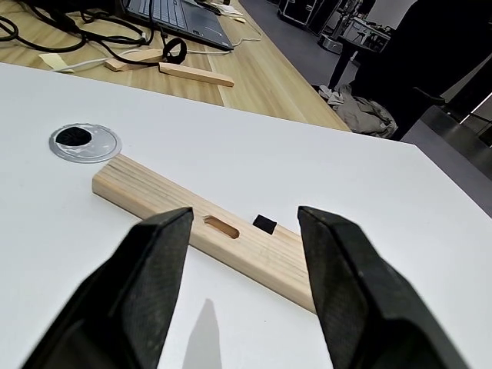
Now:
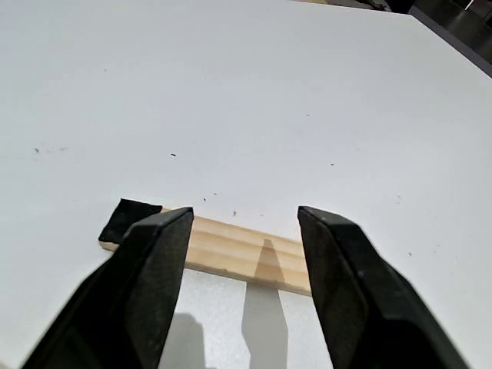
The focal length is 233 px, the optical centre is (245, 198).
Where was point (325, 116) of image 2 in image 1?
hidden
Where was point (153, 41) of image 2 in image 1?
[244, 155]
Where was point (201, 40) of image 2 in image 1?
[273, 156]
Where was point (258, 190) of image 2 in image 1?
hidden
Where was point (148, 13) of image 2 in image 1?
[239, 132]
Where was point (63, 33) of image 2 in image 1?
[190, 142]
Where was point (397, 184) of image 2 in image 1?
hidden
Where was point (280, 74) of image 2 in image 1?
[326, 188]
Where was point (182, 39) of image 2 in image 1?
[261, 155]
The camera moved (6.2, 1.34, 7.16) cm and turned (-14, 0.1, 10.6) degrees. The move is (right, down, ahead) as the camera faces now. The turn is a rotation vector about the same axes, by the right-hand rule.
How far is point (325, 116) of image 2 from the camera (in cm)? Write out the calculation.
Match in image 1: hidden, so can't triangulate
Depth by eye ≈ 20.8 cm
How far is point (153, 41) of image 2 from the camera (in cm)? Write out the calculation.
Match in image 1: (244, 155)
Lens distortion: small
With the camera's turn undone = (244, 155) rotated by (14, -0.1, -10.6) degrees = (229, 93)
Disparity in x = 229 - 153 = 76 px
Pixels from centre = 229 - 245 = -16 px
Depth = (focal length · move right - pixels from centre · move ahead) / disparity = (233 · 6.2 - (-16) · 7.16) / 76 = (1444.6 - (-114.56)) / 76 = 1559.16 / 76 = 20.5 cm
